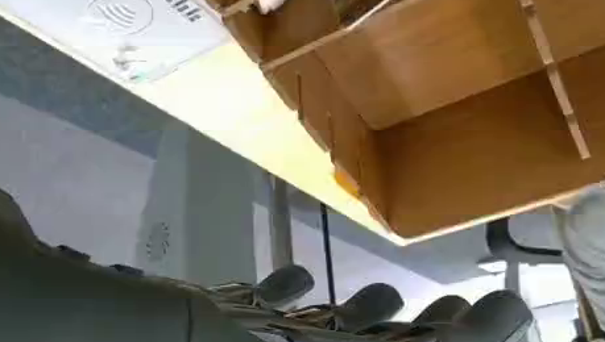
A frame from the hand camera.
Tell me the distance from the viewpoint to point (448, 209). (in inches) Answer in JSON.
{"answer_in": 10.4}

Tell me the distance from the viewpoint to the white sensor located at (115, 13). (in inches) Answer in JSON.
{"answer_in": 10.8}

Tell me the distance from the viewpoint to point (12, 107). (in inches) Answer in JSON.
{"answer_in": 63.7}

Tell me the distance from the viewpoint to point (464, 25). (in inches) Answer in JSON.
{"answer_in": 9.6}

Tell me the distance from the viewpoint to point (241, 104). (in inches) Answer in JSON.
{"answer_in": 15.8}

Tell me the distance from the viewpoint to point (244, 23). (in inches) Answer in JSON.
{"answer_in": 8.4}

